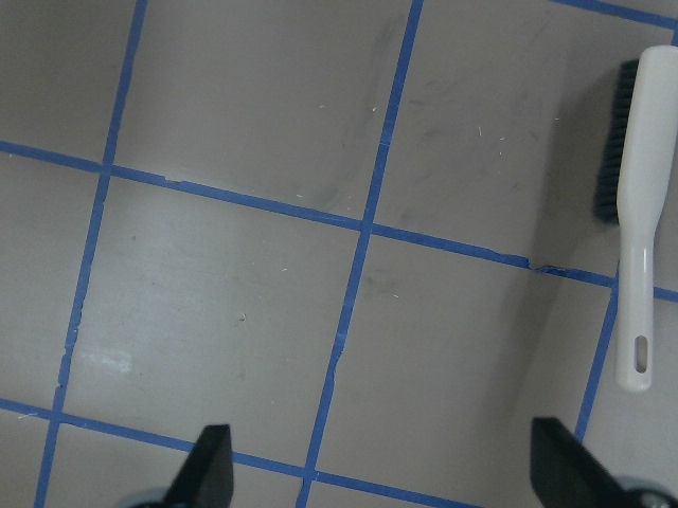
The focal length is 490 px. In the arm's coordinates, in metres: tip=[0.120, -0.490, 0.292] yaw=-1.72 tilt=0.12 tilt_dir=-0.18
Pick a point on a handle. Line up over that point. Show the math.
Handle: pixel (634, 311)
Spot straight below the gripper: (356, 322)
Offset right in the picture ≈ 0.211 m
Offset up in the picture ≈ 0.015 m
Picture right, in the arm's axes = (cos(yaw), sin(yaw)) = (cos(-1.72), sin(-1.72)) = (-0.149, -0.989)
Picture up, in the arm's axes = (-sin(yaw), cos(yaw)) = (0.989, -0.149)
Move = offset right · picture right + offset up · picture up = 0.211 · (-0.149, -0.989) + 0.015 · (0.989, -0.149) = (-0.017, -0.211) m
Target = tip + move = (0.120, -0.490) + (-0.017, -0.211) = (0.103, -0.701) m
Length of the move = √((-0.017)² + (-0.211)²) = 0.212 m
Lined up already (within 0.02 m)? 0.212 ≥ 0.02, so no
